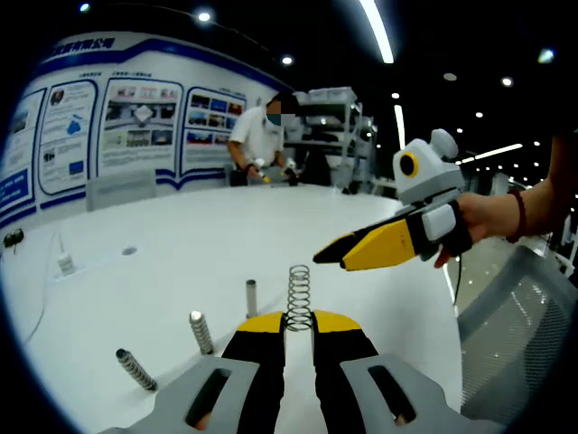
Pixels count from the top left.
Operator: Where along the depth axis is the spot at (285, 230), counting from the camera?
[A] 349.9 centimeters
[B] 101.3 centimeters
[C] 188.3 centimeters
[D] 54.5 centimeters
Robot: [D] 54.5 centimeters
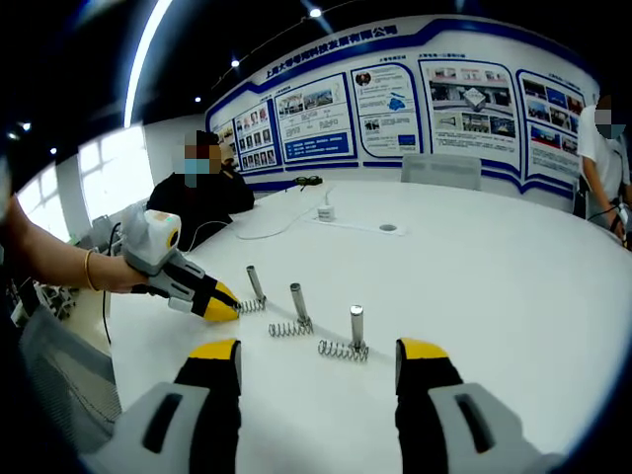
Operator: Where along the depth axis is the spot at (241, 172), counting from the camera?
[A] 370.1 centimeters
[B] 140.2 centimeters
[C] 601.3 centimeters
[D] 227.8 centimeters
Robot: [A] 370.1 centimeters
